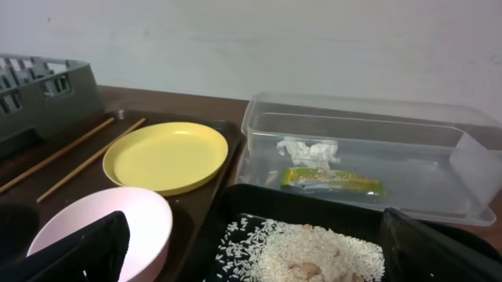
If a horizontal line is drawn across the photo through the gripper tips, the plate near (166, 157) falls above it.
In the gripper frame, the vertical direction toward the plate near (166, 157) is down.
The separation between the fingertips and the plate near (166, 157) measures 337 millimeters.
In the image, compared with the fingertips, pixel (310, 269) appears lower.
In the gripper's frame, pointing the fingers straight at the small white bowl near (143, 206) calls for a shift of 113 millimeters left and 106 millimeters down.
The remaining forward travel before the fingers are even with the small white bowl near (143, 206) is 144 millimeters.
